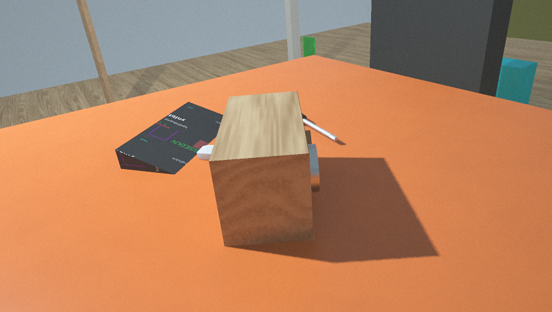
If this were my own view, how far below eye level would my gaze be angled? approx. 27°
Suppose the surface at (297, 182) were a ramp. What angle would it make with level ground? approx. 90°
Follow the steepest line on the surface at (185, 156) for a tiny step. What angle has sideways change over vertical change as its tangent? approx. 71°
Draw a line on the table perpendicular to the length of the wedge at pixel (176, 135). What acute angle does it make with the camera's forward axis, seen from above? approx. 71°
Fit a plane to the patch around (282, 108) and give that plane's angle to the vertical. approx. 90°
